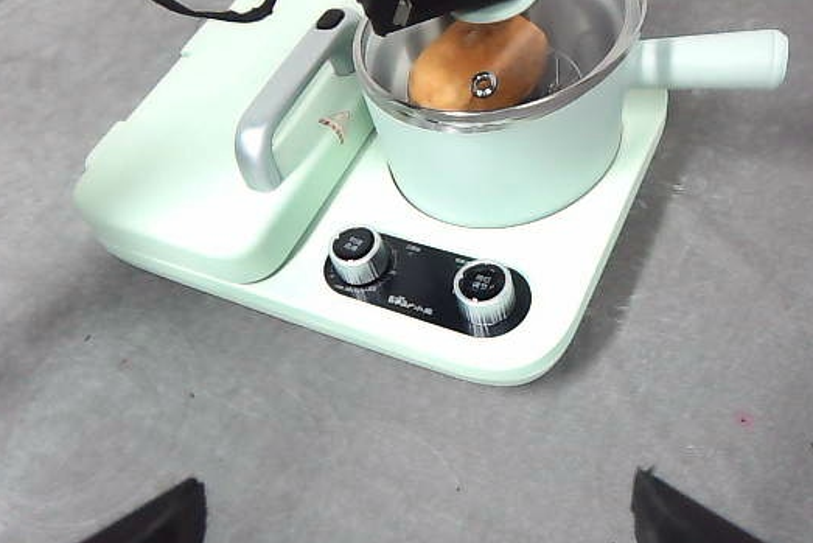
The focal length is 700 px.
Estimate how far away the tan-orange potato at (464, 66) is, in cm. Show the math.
Actual size ≈ 8.1 cm
Opposite edges: (408, 72), (548, 58)
Apparent size = sqrt((548 - 408)^2 + (72 - 58)^2) = 141 px
Depth = focal length * actual size / apparent size = 700 * 8.1 / 141 = 40.2 cm
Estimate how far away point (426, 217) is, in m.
0.45
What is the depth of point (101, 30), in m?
0.74
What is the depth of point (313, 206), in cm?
46.0
